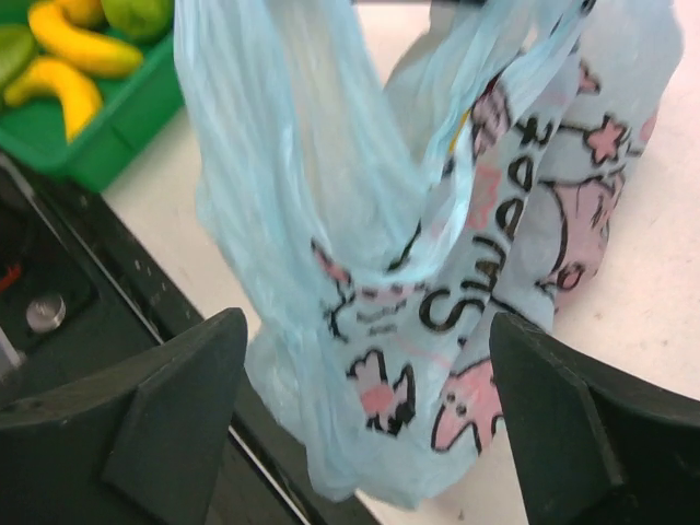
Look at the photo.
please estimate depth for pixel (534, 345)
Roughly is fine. Its depth is about 11 cm.
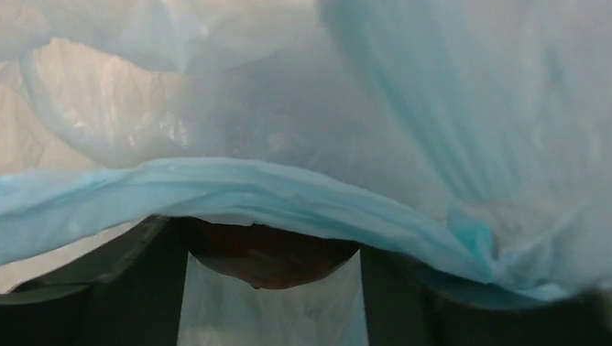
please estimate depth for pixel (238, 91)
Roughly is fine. Its depth is about 17 cm.
